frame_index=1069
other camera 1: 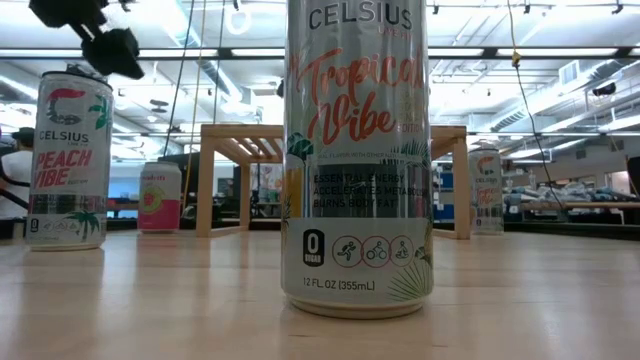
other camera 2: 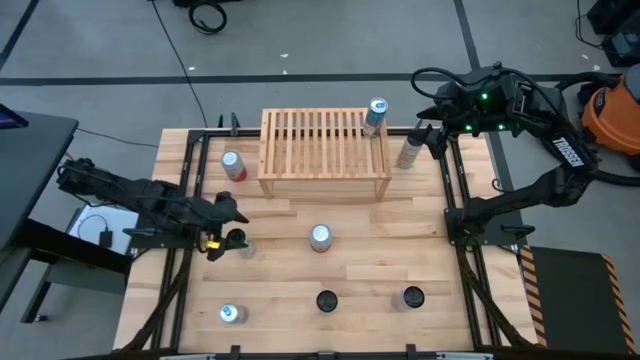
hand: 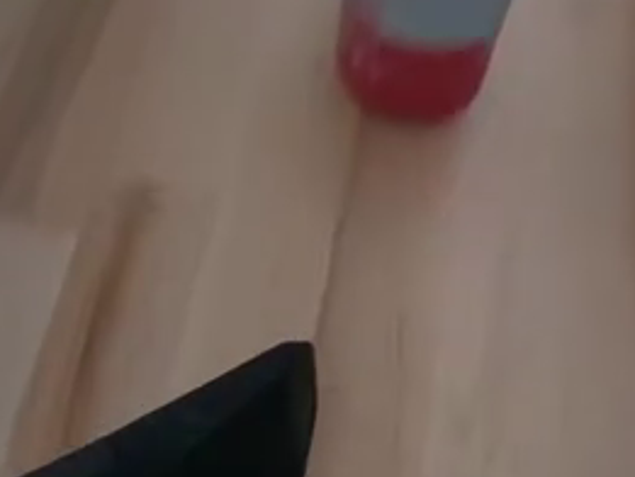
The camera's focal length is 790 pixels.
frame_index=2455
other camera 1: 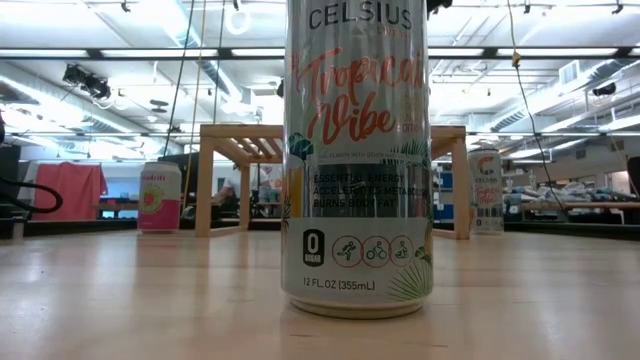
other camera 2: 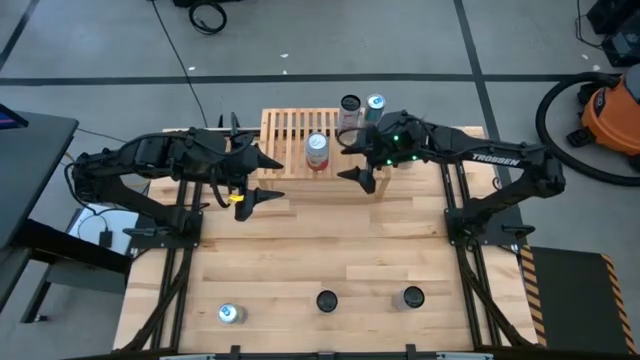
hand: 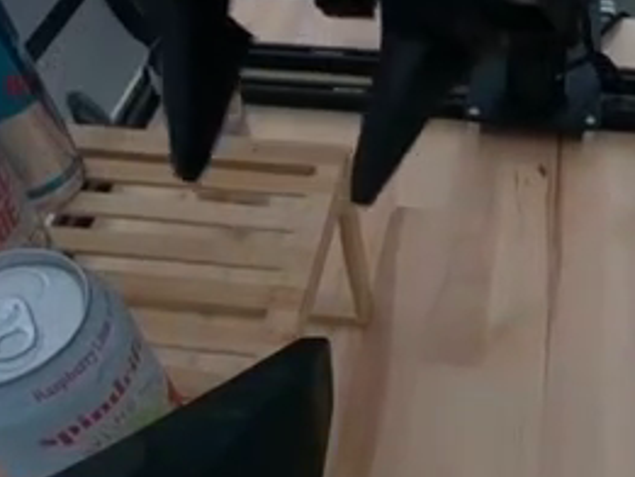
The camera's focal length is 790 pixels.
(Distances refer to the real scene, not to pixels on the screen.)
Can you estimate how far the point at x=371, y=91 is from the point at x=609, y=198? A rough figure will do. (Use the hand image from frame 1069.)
Roughly 116 mm.
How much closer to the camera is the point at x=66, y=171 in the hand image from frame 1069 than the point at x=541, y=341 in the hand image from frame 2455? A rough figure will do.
233 mm.
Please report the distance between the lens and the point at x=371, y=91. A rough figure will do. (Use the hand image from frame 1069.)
Roughly 333 mm.
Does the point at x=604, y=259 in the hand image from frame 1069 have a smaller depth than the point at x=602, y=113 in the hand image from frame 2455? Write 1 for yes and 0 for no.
1
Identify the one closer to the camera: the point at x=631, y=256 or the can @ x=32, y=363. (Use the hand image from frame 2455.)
The can @ x=32, y=363.
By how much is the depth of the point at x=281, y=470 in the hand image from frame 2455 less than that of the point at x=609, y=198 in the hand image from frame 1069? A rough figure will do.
250 mm.
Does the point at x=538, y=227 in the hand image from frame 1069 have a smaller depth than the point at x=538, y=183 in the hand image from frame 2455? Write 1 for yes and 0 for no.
1
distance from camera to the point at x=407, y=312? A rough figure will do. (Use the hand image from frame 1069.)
Roughly 312 mm.
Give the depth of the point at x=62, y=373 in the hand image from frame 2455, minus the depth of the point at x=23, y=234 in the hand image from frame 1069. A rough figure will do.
-48 mm.
